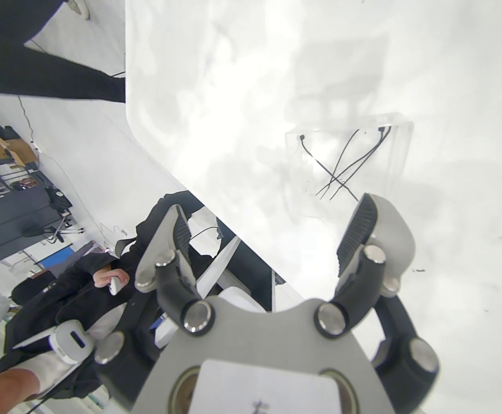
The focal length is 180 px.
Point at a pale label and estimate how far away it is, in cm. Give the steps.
Position in the image: (270, 388)
Endpoints: (195, 387), (338, 387)
Size in pixels = 338 − 195 = 143 px
Physical size ≈ 3.4 cm
Depth = focal length × physical size / size in pixels = 180 × 3.4 / 143 = 4.3 cm
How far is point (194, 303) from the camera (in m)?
0.062
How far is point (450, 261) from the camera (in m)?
0.180
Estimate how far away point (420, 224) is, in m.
0.176
